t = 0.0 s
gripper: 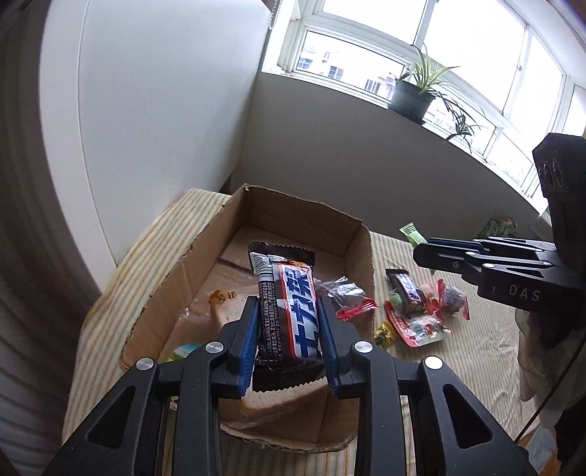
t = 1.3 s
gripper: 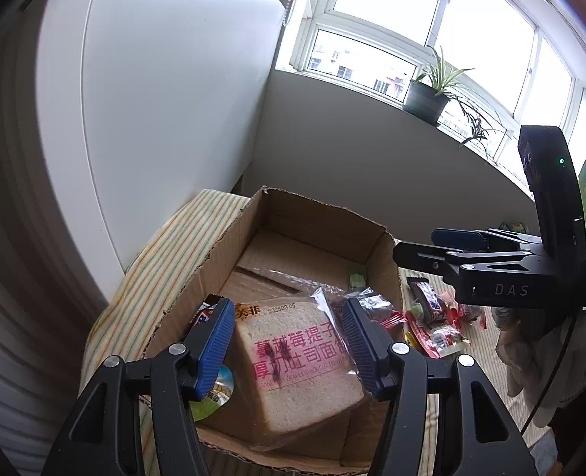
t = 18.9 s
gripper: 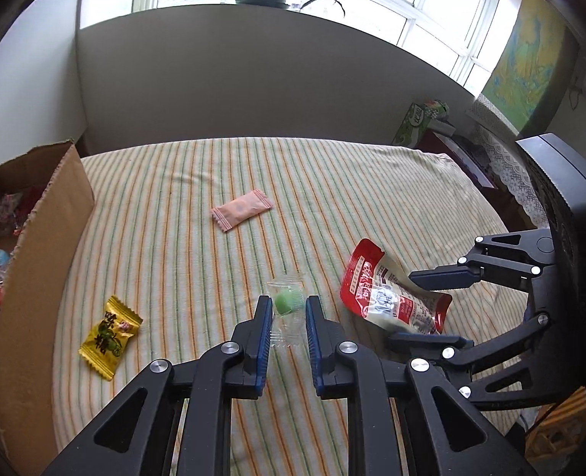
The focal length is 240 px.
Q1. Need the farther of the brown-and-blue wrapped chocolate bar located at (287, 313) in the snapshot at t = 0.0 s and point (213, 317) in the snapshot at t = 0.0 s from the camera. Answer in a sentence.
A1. Depth comparison of the brown-and-blue wrapped chocolate bar located at (287, 313) in the snapshot at t = 0.0 s and point (213, 317) in the snapshot at t = 0.0 s: the farther is point (213, 317) in the snapshot at t = 0.0 s.

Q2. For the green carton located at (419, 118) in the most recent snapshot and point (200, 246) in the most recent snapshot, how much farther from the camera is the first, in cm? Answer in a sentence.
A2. Subtracting the depth of point (200, 246) in the most recent snapshot from that of the green carton located at (419, 118) in the most recent snapshot gives 55.2 centimetres.

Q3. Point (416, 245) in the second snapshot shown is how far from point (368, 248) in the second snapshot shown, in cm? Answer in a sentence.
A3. Point (368, 248) in the second snapshot shown and point (416, 245) in the second snapshot shown sit about 14.8 centimetres from each other.

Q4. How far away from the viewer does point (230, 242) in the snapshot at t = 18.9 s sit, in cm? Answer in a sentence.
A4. Looking through the camera, point (230, 242) in the snapshot at t = 18.9 s is about 16.5 centimetres away.

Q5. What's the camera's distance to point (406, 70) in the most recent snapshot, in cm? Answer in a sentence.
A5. The estimated depth of point (406, 70) in the most recent snapshot from the camera is 59.4 centimetres.

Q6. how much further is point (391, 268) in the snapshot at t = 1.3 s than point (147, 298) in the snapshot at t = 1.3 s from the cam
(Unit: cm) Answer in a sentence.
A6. Taking point (147, 298) in the snapshot at t = 1.3 s as the reference, point (391, 268) in the snapshot at t = 1.3 s is farther away by 4.3 centimetres.

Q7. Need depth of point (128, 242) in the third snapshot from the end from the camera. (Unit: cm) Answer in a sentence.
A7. The scene depth at point (128, 242) in the third snapshot from the end is 22.5 centimetres.

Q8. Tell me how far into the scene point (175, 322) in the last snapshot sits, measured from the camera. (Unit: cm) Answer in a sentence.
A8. Point (175, 322) in the last snapshot sits 12.2 centimetres from the camera.

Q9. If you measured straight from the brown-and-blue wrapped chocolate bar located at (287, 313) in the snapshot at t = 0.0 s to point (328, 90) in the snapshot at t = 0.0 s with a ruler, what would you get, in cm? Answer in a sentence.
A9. The real-world distance between the brown-and-blue wrapped chocolate bar located at (287, 313) in the snapshot at t = 0.0 s and point (328, 90) in the snapshot at t = 0.0 s is approximately 68.9 centimetres.

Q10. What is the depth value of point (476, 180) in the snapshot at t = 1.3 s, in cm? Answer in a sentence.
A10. From where the picture was taken, point (476, 180) in the snapshot at t = 1.3 s is about 67.2 centimetres away.

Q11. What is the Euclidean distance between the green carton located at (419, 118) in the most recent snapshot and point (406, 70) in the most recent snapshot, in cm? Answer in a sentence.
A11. A straight line from the green carton located at (419, 118) in the most recent snapshot to point (406, 70) in the most recent snapshot would be 19.2 centimetres long.

